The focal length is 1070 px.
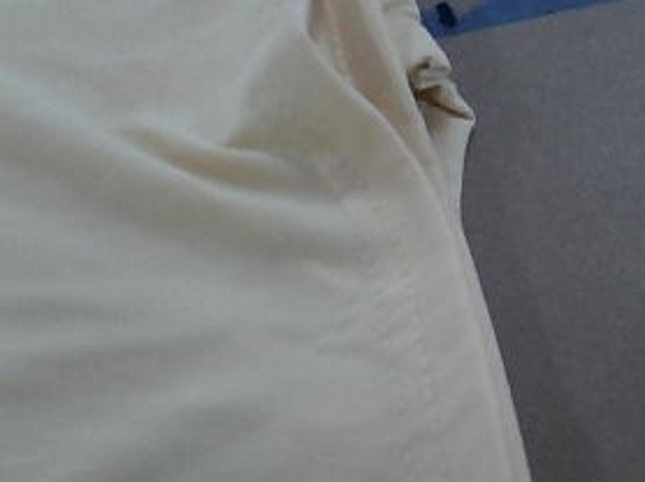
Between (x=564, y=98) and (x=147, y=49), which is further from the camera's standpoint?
(x=147, y=49)

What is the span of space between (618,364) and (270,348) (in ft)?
0.218

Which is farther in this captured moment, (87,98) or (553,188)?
(87,98)

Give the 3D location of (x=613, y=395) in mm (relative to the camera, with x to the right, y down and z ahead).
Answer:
(54, 28, 193)

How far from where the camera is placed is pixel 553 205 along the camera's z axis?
22.0cm

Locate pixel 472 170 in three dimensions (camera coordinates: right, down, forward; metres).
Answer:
(0.032, -0.015, 0.229)

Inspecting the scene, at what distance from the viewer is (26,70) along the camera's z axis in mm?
262

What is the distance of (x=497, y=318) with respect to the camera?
8.17 inches

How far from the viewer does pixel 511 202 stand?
0.730 feet

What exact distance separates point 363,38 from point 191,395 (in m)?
0.085

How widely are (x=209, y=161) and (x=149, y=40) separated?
4.4cm

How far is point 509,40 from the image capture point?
24.9cm

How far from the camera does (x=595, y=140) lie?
0.227 meters

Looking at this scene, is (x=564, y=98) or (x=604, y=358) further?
(x=564, y=98)

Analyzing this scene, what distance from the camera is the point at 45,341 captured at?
221 mm

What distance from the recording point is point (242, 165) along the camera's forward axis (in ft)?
0.751

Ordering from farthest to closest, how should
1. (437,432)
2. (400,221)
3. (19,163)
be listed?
(19,163) > (400,221) > (437,432)

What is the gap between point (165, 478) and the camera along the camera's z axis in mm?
196

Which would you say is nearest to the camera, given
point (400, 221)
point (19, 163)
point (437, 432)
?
point (437, 432)

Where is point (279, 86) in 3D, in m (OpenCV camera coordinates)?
(-0.009, -0.032, 0.231)

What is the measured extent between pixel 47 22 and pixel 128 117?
0.041m

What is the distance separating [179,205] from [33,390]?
0.156ft

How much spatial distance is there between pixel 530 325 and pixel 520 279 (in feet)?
0.036
